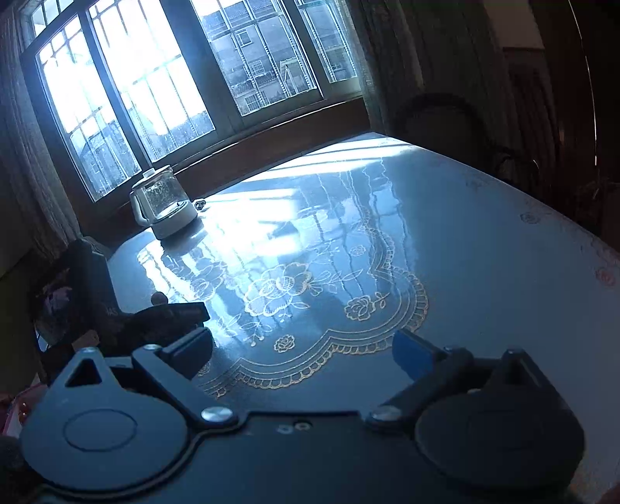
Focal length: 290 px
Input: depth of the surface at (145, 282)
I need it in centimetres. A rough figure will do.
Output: 51 centimetres.
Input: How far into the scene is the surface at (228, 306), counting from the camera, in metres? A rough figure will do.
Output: 0.34 metres.
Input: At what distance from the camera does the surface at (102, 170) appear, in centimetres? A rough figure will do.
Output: 117 centimetres.
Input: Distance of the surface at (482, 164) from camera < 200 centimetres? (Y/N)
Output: Y.
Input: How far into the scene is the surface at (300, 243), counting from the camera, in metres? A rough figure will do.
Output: 0.40 metres.
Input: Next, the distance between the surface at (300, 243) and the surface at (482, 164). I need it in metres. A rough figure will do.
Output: 1.14 metres.
